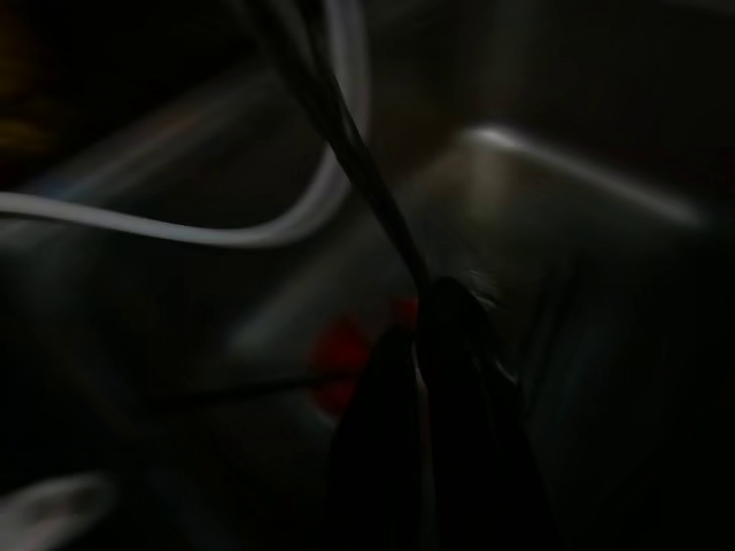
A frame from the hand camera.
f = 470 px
Is the point at 330,312 more than 0.23m from where the picture was taken? yep
What's the camera depth reading for the point at 285,318? Answer in a sentence. The depth at the point at 285,318 is 0.404m.
Which has more distance from the camera: the point at 278,359 or the point at 629,226? Answer in a sentence. Between the point at 629,226 and the point at 278,359, the object deeper in the scene is the point at 629,226.
As seen in the photo, which lies farther from the camera: the point at 479,199 or the point at 278,332? Answer in a sentence. Of the point at 479,199 and the point at 278,332, the one farther from the camera is the point at 479,199.
Please report the distance between the lens and the point at 349,282. Answer in a sentence. The distance from the camera to the point at 349,282 is 0.421m.
